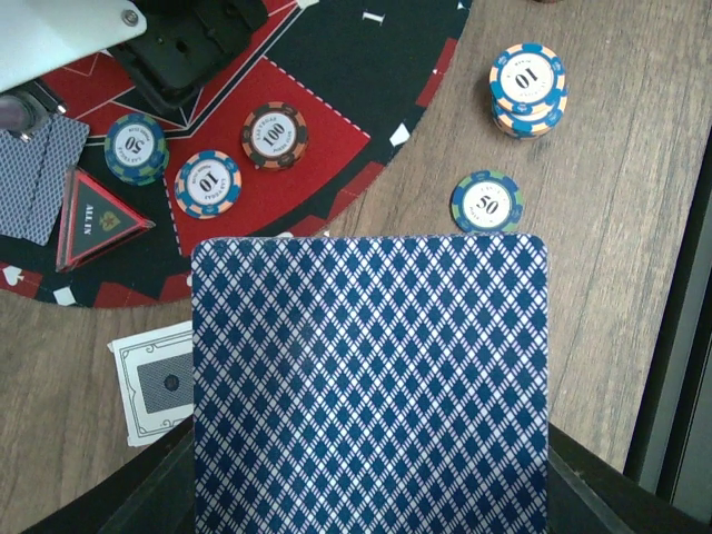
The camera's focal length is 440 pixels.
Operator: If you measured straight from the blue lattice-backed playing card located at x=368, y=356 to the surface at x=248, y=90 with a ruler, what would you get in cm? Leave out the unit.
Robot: 24.9
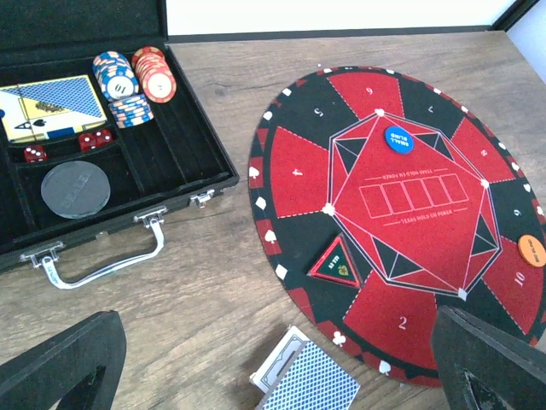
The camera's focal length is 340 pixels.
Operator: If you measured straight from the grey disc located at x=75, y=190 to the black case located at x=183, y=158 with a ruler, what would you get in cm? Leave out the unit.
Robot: 11.5
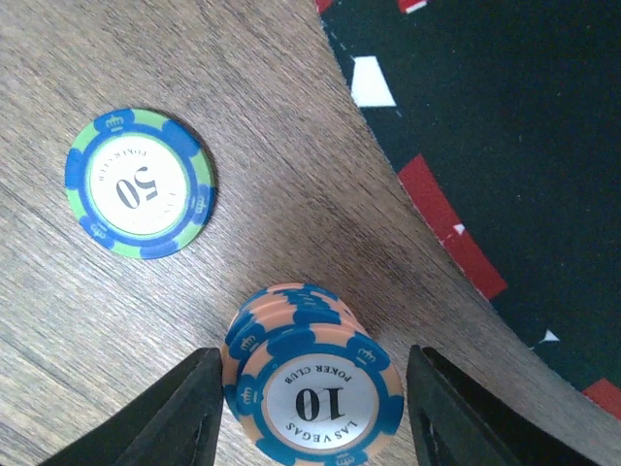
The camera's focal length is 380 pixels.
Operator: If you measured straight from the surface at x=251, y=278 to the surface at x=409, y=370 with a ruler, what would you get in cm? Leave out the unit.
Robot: 4.9
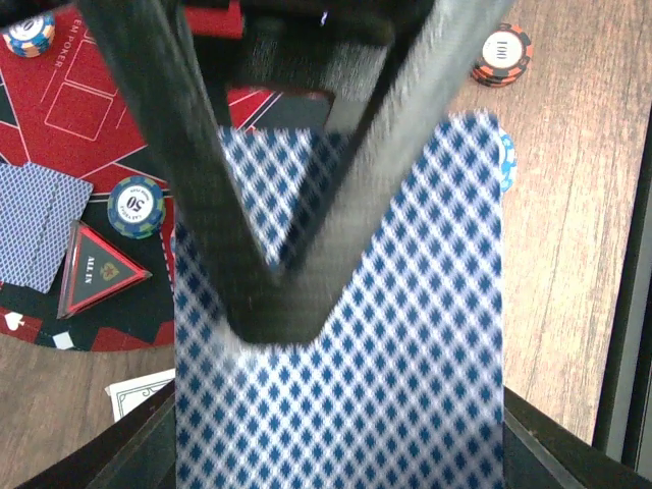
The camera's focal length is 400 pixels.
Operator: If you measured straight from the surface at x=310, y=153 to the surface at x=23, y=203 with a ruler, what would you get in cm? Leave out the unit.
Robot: 31.5
